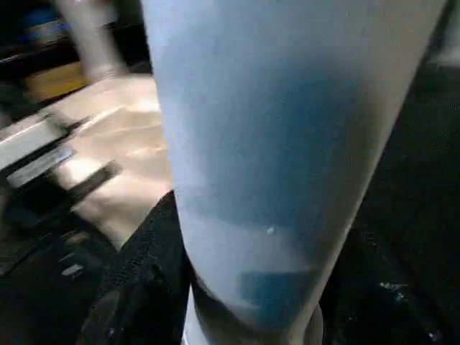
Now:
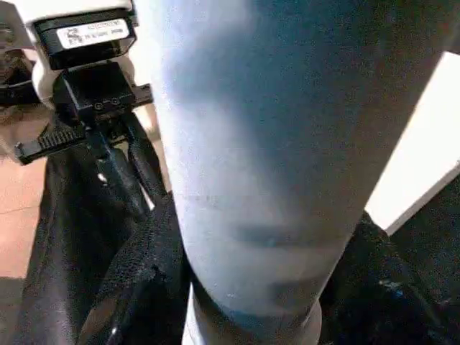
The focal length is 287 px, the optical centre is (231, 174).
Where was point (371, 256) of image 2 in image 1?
on the gripper
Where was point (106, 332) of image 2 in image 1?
on the gripper
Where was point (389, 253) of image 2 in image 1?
on the gripper
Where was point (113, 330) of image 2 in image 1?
on the gripper
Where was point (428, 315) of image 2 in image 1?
on the gripper
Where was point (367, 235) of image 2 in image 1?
on the gripper
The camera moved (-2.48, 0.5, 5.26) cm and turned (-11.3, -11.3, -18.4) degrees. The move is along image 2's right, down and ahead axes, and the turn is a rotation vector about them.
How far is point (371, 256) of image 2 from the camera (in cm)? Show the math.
Same point in image 1: it moves with the camera, so can't triangulate
Estimated depth ≈ 7.1 cm
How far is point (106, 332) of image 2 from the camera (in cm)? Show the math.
Same point in image 1: it moves with the camera, so can't triangulate
Estimated depth ≈ 5.2 cm
